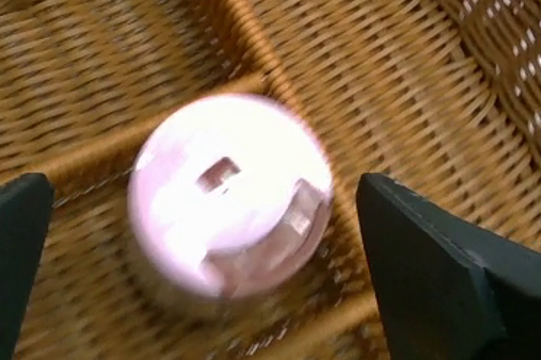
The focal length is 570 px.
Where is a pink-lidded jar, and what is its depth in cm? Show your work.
Position in the image: (231, 180)
Endpoints: (128, 206), (330, 206)
Apparent span = 330 − 128 = 202 px
True span ≈ 4.7 cm
Distance = focal length × true span ÷ apparent span = 570 × 4.7 ÷ 202 = 13.3 cm
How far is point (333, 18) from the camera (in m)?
0.265
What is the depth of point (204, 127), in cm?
13.4
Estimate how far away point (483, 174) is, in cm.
25.0
